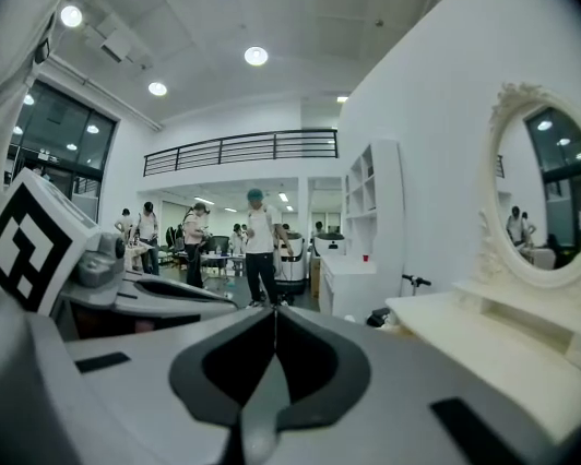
**Question:** the surface at (281, 281) vs the surface at (188, 154), which is further away
**Answer:** the surface at (188, 154)

**Question:** For the surface at (187, 161) and the surface at (250, 302), whose distance to the camera is larger?
**Answer:** the surface at (187, 161)

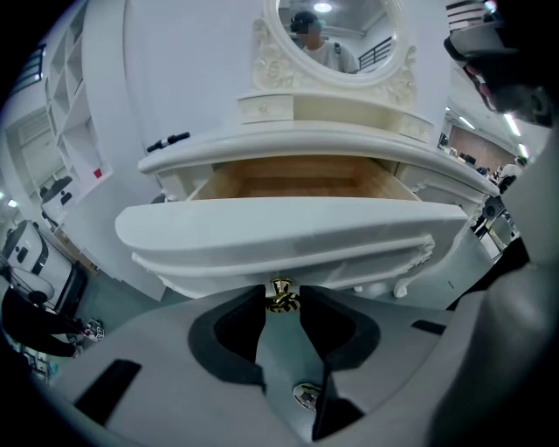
**Question:** the surface at (203, 159) vs the surface at (175, 129), which is further away
**Answer:** the surface at (175, 129)

**Question:** For the surface at (285, 342) and the surface at (271, 141), whose distance to the camera is larger?
**Answer:** the surface at (285, 342)

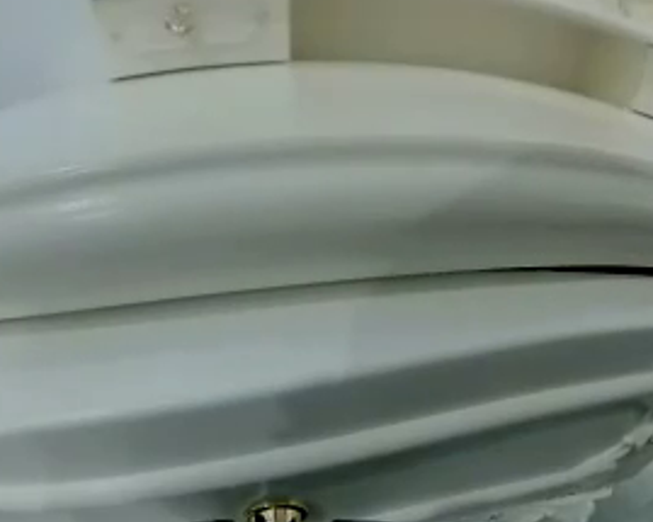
**Question:** the surface at (282, 144) vs the surface at (416, 508), which is further away
**Answer:** the surface at (416, 508)

**Question:** For the surface at (137, 244) and the surface at (379, 32), whose distance to the camera is larger?
**Answer:** the surface at (379, 32)

